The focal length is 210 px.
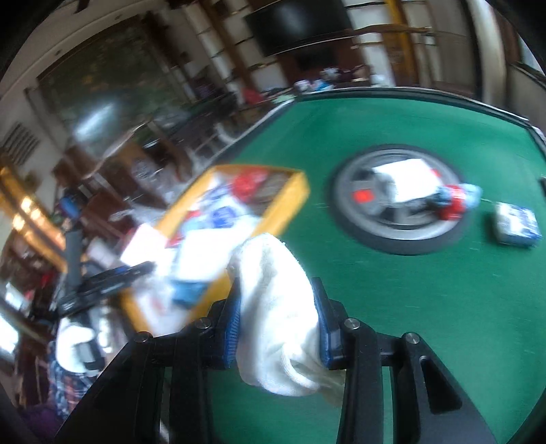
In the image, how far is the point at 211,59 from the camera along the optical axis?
2.251m

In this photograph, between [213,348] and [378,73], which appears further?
[378,73]

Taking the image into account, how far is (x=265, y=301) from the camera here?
9.3 centimetres

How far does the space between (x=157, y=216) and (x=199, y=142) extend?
1.495 meters

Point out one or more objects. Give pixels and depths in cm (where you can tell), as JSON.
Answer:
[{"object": "box", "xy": [290, 202], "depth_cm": 29.9}, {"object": "white cloth", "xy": [273, 307], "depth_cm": 8.7}, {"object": "round grey disc", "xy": [399, 208], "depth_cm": 23.9}, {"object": "small blue-and-white packet", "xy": [517, 225]}]

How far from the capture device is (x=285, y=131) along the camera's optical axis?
19.93 inches

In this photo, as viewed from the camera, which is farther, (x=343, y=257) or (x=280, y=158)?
(x=280, y=158)

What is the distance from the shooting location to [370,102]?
0.466 m

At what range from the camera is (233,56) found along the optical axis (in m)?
2.156

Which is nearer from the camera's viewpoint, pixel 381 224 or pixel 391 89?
pixel 381 224

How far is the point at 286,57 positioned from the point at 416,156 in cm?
260.8

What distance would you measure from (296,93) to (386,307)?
253.1 cm

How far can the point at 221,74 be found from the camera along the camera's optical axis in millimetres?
2432

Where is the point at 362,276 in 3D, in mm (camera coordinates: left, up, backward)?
(-95, -49, -210)

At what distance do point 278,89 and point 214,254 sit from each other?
9.480ft

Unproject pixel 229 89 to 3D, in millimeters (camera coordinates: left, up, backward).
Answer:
(691, 2182, -2645)

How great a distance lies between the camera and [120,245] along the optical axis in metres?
2.275

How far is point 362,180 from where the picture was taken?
0.967 ft
